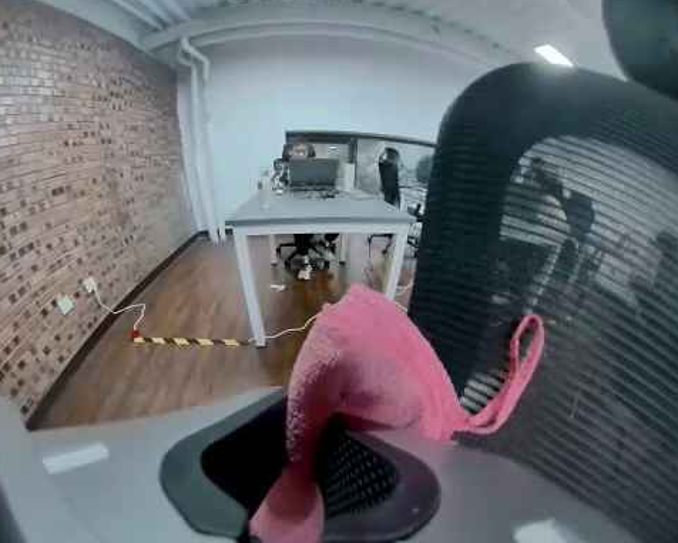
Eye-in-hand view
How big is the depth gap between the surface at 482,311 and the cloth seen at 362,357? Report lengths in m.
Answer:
0.028 m.
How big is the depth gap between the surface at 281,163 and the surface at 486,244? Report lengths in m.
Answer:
1.841 m.
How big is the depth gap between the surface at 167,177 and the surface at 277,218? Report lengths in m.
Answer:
1.110 m.
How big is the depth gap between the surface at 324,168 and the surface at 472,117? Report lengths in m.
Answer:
1.394 m.
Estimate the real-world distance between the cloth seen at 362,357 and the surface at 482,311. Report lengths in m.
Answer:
0.080 m.
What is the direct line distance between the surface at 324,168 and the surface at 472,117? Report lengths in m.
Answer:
1.550 m.
